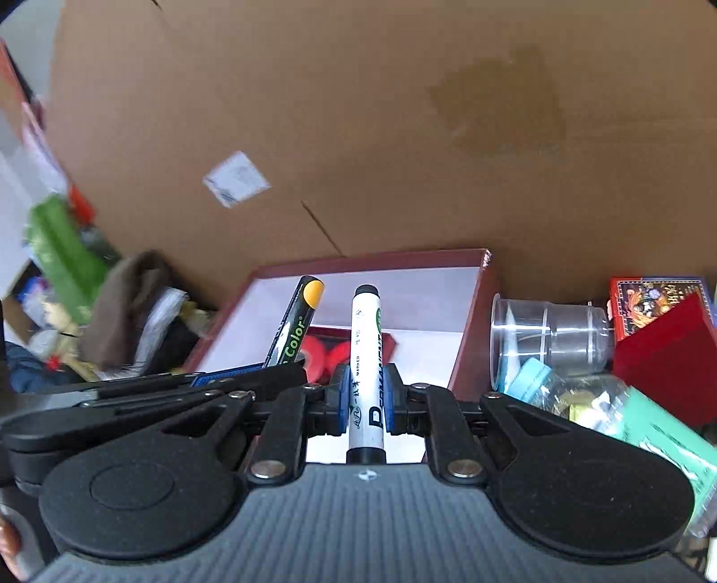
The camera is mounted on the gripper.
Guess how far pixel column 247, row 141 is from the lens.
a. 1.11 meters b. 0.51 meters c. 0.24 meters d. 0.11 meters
c.
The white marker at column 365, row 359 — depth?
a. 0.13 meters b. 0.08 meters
a.
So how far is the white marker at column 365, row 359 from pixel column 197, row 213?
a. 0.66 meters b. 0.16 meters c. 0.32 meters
c.
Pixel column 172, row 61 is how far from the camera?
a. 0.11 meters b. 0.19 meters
b.
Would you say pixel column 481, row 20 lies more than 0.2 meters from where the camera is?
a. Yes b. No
b.
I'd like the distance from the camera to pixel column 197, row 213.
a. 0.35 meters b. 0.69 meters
a.
